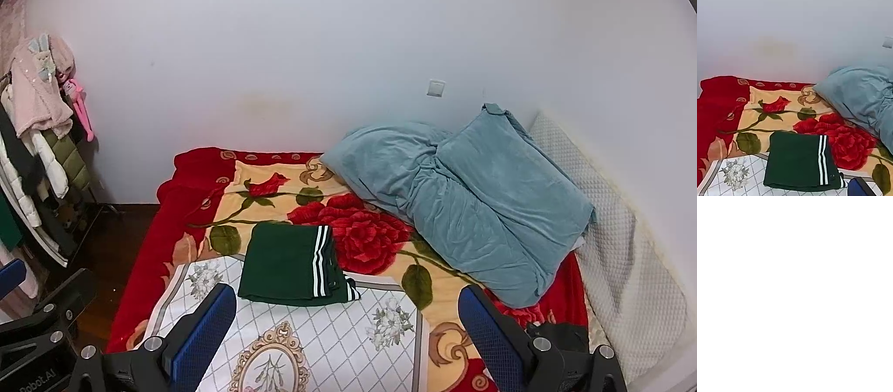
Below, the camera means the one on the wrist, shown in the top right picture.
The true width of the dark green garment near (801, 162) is 33 centimetres.
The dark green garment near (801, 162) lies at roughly 87 centimetres from the camera.
